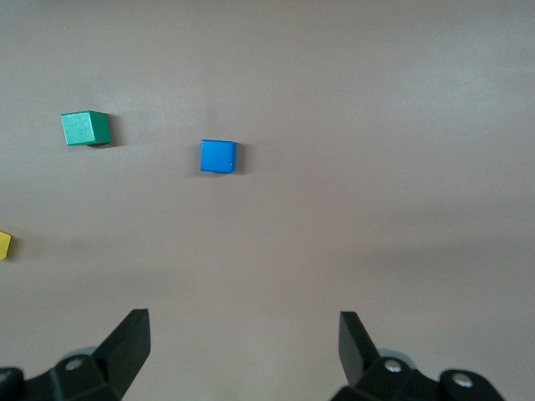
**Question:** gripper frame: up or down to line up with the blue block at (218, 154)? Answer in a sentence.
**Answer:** The gripper should go up.

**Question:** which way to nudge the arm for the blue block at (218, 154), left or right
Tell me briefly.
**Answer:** Left, judging by the image.

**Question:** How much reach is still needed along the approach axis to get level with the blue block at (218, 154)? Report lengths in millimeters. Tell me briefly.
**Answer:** 352 millimetres in the pointing direction.

